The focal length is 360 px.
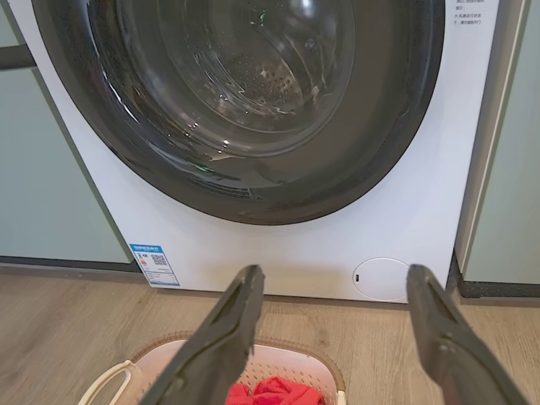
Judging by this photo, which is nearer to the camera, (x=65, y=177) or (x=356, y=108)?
(x=356, y=108)

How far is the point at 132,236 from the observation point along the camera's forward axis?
2.400ft

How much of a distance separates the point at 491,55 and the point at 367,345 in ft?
1.644

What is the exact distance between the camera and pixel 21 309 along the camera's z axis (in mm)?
879

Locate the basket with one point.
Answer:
[101,393]

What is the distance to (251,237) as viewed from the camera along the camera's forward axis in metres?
0.644

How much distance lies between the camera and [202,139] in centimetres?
56.5

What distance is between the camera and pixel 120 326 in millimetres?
775

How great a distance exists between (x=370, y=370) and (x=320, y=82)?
0.468 metres

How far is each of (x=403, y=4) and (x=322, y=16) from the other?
101 mm

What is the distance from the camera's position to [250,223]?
582mm

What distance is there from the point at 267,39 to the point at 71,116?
0.332m

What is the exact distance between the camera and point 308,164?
50.3 centimetres

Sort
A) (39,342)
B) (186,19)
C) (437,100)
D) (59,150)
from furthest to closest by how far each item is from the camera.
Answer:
(39,342)
(59,150)
(186,19)
(437,100)

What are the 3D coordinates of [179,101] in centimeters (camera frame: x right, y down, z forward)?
(-12.8, -14.5, 55.2)

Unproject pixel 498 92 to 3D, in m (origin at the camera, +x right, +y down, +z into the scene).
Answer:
(0.290, -0.142, 0.421)

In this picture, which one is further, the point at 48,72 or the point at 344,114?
the point at 48,72

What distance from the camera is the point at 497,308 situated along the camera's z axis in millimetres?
628
